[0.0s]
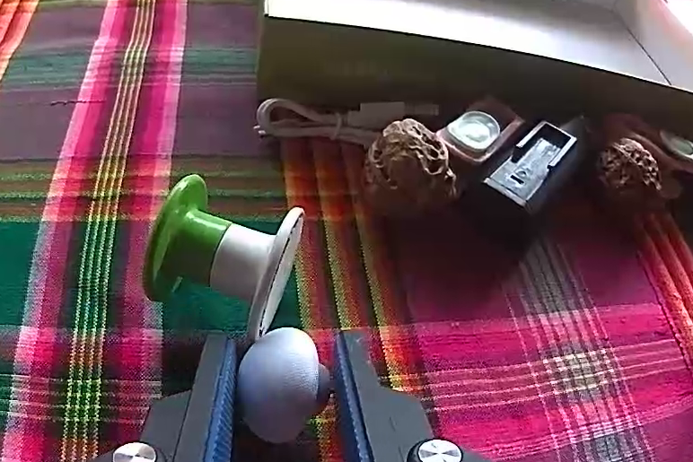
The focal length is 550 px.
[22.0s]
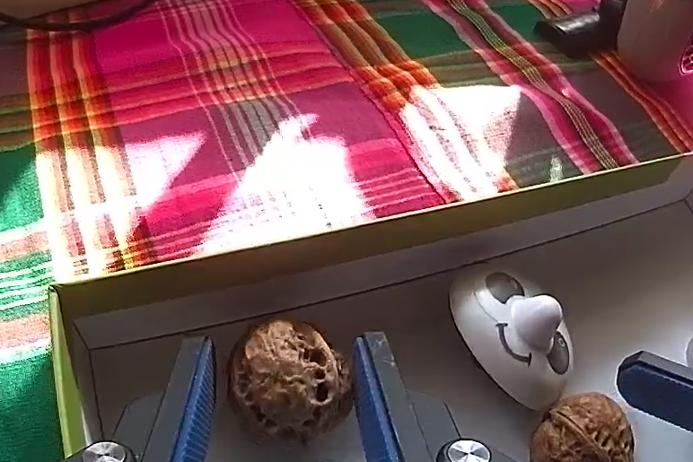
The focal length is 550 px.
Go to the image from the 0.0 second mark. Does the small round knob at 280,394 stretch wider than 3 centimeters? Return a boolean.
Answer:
false
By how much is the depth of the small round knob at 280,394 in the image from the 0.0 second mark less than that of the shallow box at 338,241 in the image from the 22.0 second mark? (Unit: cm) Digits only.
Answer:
2.1
